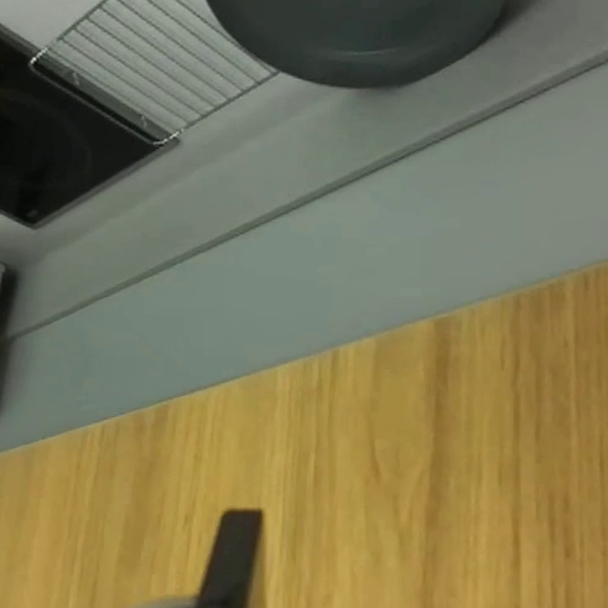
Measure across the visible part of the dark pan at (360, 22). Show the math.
Actual span ≈ 22.7 cm
Edge pixels: (229, 34), (492, 34)
Span in pixels = 492 - 229 = 263 px
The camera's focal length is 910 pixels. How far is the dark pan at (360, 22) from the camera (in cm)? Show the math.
Distance from the camera = focal length * actual span / span in pixels = 910 * 22.7 / 263 = 78.5 cm
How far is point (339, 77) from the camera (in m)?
0.821
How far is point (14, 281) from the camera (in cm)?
128.6
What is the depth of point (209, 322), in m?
0.948
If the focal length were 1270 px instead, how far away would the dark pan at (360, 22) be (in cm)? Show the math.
Distance from the camera = focal length * actual span / span in pixels = 1270 * 22.7 / 263 = 109.6 cm
